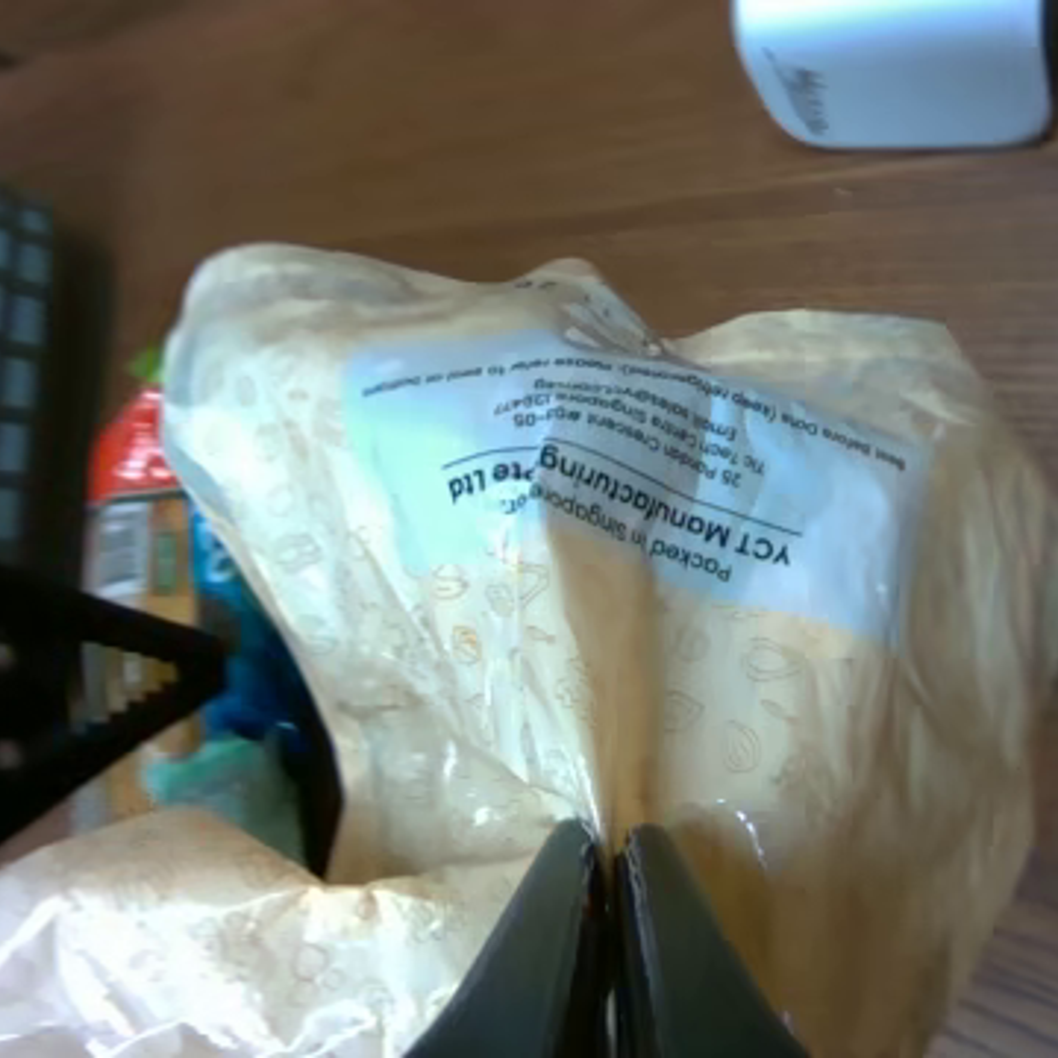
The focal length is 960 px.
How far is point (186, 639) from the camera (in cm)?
25.5
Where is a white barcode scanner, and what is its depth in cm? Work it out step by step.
Location: (889, 74)
Endpoints: (750, 74), (1056, 74)
Size in pixels = 1056 - 750 = 306 px
True size ≈ 8.8 cm
Distance from the camera = focal length × true size / size in pixels = 960 × 8.8 / 306 = 27.6 cm
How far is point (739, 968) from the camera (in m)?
0.065
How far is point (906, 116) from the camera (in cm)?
29.3
